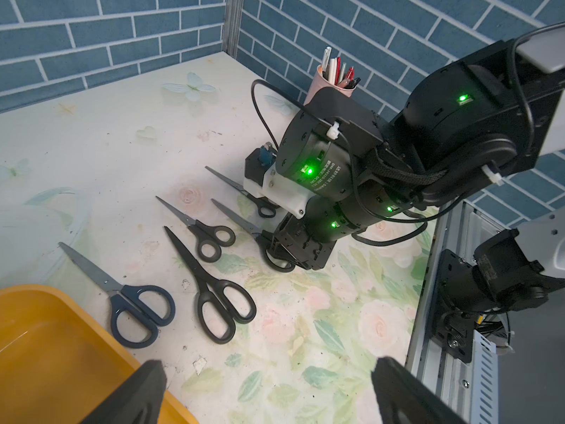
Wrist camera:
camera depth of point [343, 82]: 520mm
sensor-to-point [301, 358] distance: 294mm
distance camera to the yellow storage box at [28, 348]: 210mm
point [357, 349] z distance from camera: 324mm
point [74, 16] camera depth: 389mm
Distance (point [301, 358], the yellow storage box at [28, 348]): 289mm
